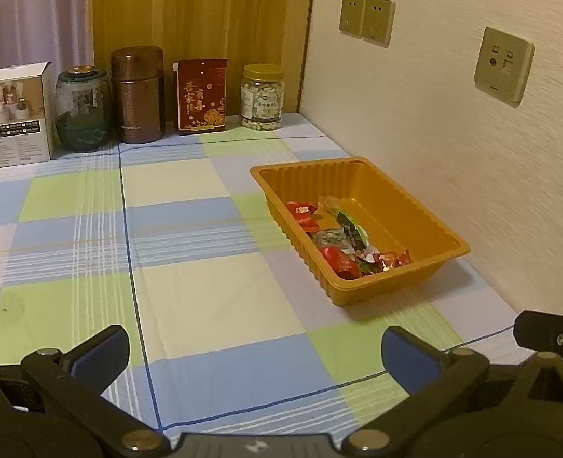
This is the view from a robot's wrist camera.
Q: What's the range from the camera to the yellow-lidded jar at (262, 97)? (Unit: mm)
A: 815
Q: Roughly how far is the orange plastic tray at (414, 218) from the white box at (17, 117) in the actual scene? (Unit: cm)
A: 71.2
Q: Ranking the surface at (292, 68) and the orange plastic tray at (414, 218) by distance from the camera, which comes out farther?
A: surface at (292, 68)
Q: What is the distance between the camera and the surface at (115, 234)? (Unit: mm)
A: 513
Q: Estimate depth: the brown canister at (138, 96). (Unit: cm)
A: 70.3
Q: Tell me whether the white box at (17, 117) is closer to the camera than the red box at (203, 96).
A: Yes
